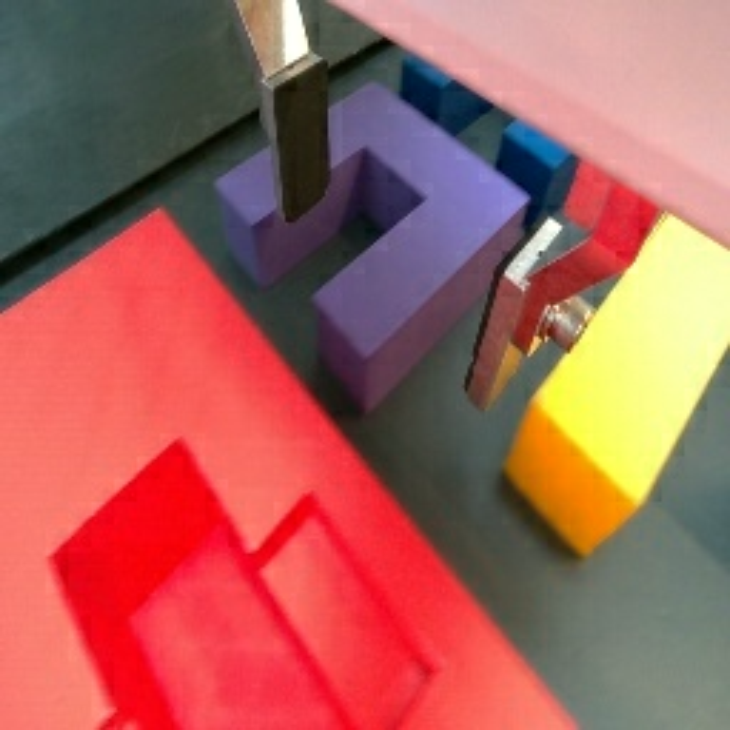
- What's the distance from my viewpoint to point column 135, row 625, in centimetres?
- Estimated at 13.7 centimetres.
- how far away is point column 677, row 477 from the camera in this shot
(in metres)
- Point column 677, row 477 sits about 0.170 metres away.
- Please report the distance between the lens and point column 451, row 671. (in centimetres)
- It's roughly 9.1 centimetres from the lens.
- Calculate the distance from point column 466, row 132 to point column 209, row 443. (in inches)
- Roughly 8.8 inches in a straight line.
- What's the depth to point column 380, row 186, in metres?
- Approximately 0.214 metres.
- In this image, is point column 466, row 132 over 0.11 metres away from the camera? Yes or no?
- yes
